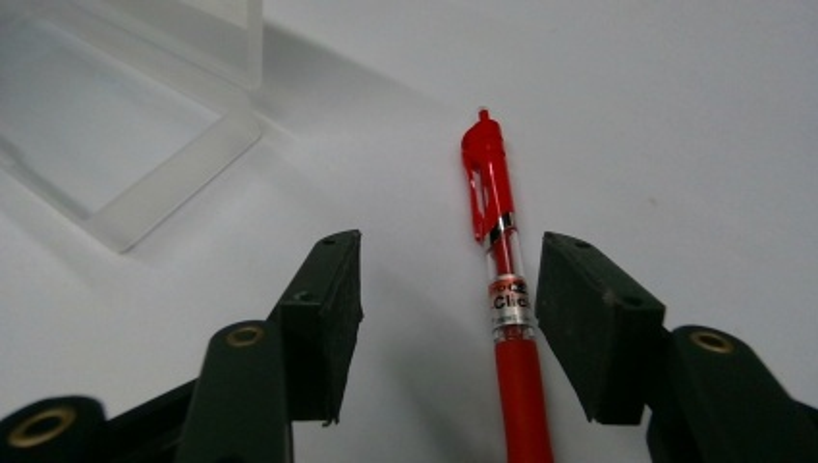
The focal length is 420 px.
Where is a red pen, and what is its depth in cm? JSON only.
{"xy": [527, 438], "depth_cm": 10.8}
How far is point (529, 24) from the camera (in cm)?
21.3
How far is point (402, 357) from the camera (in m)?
0.124
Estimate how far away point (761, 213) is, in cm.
15.2
